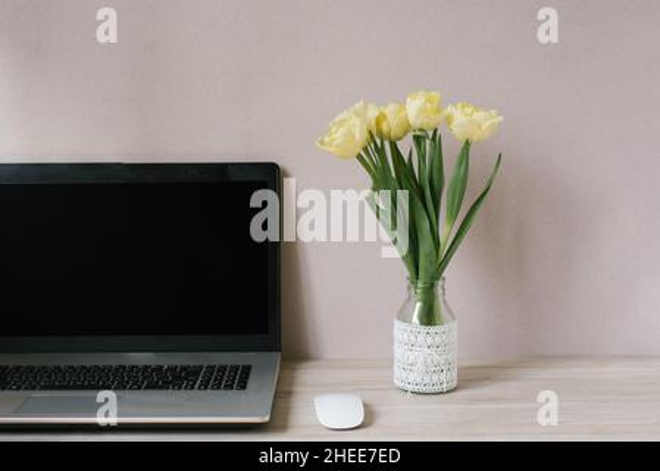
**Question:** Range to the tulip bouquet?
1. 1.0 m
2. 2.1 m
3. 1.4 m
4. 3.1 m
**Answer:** 3

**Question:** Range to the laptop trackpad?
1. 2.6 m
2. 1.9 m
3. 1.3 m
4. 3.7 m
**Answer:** 3

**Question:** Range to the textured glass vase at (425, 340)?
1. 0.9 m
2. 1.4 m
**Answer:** 2

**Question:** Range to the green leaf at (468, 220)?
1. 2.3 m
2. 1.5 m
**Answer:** 2

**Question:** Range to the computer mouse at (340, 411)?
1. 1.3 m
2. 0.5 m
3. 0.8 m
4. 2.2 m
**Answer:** 1

